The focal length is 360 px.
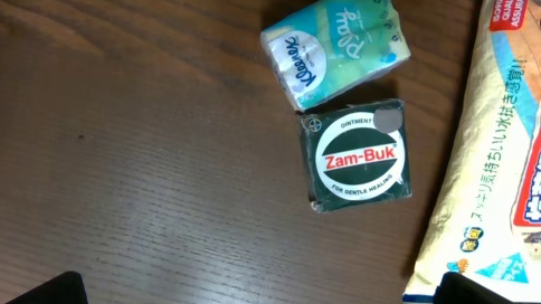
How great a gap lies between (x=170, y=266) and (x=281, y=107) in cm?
13.7

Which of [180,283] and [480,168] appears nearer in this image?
[480,168]

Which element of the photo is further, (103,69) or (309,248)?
(309,248)

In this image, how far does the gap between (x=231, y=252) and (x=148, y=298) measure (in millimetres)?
72

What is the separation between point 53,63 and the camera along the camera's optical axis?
0.229 m

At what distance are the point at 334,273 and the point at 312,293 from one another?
0.89 inches

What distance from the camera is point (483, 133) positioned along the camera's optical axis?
215 millimetres

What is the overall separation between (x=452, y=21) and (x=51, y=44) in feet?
0.846

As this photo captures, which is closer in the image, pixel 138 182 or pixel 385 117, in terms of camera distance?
pixel 385 117

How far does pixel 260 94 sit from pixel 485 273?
18.5 centimetres

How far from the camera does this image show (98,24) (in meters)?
0.227

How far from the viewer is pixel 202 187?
248mm

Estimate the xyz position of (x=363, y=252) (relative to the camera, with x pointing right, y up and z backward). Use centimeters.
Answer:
(6.8, -7.3, -26.4)

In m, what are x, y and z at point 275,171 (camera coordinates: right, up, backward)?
(0.003, -0.014, -0.250)

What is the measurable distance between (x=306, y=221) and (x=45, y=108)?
192 mm

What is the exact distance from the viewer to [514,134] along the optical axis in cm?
21.1

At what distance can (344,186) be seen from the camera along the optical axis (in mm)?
228

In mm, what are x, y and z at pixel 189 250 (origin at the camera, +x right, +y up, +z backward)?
(-58, -71, -255)

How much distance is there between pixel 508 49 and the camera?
20.8 cm

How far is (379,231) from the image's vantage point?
26.2cm

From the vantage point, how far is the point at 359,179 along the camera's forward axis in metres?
0.229
